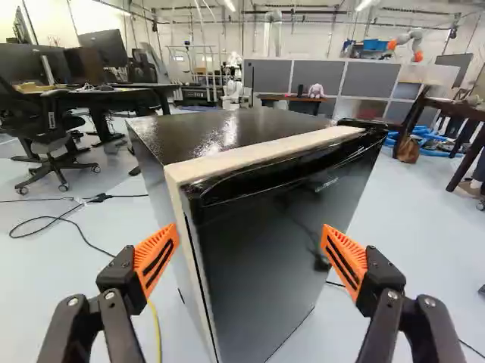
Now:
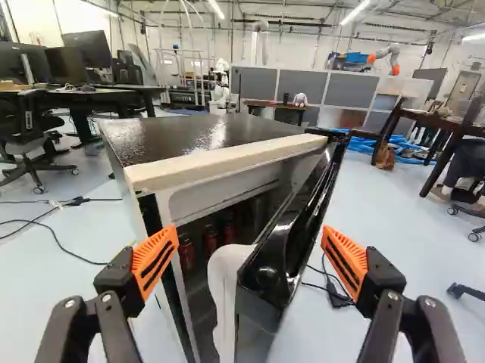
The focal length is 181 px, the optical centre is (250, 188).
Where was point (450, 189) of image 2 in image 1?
[480, 183]
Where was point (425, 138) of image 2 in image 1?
[450, 129]
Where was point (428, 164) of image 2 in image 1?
[454, 156]
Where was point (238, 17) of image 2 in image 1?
[249, 9]
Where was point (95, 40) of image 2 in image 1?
[111, 39]
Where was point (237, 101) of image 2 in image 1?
[250, 95]
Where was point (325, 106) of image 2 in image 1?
[342, 97]
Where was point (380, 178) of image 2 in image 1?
[403, 172]
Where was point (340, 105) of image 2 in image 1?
[358, 95]
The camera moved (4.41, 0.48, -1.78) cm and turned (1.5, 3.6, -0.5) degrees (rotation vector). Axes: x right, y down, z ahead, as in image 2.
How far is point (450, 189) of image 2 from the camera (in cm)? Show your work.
Match in image 1: (480, 183)
Lens distortion: too large to triangulate
Depth by eye ≈ 180.2 cm
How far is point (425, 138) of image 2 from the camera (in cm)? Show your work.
Match in image 1: (450, 129)
Lens distortion: too large to triangulate
Depth by eye ≈ 337.2 cm
